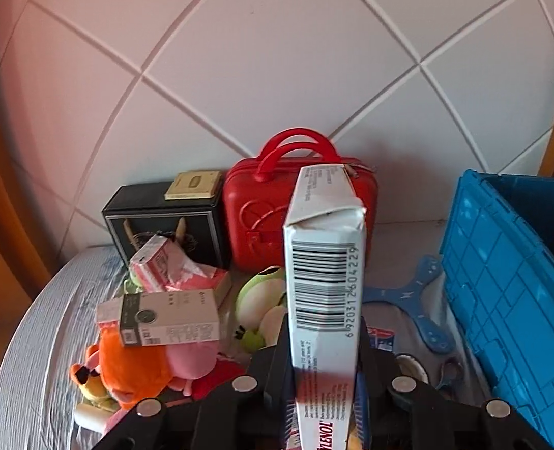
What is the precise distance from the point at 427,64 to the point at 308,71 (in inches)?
10.50

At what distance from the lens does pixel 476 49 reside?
0.534 m

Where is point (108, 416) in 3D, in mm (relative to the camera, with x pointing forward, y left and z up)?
(399, 299, -310)

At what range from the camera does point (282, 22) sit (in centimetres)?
52.9

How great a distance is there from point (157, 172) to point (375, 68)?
0.550 metres

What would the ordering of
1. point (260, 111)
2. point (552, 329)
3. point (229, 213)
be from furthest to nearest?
1. point (260, 111)
2. point (229, 213)
3. point (552, 329)

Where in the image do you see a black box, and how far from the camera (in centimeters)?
(164, 221), 63.3 centimeters

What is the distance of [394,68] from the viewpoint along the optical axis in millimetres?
584

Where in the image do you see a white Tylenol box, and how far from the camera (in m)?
(324,298), 0.073 m

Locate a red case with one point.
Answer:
[266, 216]

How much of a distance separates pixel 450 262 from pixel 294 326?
0.534 metres

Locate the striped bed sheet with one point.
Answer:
(32, 359)

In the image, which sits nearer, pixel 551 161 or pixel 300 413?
pixel 300 413

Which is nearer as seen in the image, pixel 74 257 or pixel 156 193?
pixel 156 193

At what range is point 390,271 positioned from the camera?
680 mm

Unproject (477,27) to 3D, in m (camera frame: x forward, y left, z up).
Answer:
(0.501, -0.433, 0.470)

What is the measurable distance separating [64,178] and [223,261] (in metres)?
0.506

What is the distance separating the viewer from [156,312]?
393mm

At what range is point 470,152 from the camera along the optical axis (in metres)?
0.701

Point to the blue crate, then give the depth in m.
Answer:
(525, 308), 0.294 m

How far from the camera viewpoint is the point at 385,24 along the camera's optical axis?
524 mm

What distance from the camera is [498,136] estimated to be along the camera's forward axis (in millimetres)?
667

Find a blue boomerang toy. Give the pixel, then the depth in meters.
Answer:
(418, 308), 0.583 meters
